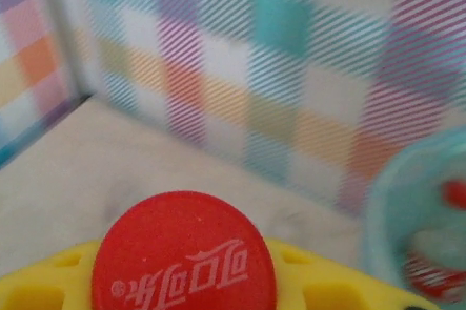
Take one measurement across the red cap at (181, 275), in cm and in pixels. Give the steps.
Real size ≈ 2.8 cm
Endpoints: (93, 275), (274, 275)
Size in the image = 274 - 93 = 181 px
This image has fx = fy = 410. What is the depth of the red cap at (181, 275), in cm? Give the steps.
Depth = focal length * real size / size in the image = 410 * 2.8 / 181 = 6.3 cm
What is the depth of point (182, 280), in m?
0.06
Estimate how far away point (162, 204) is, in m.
0.07
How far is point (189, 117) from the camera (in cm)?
80.3
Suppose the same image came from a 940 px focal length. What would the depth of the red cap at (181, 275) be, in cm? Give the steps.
Depth = focal length * real size / size in the image = 940 * 2.8 / 181 = 14.5 cm
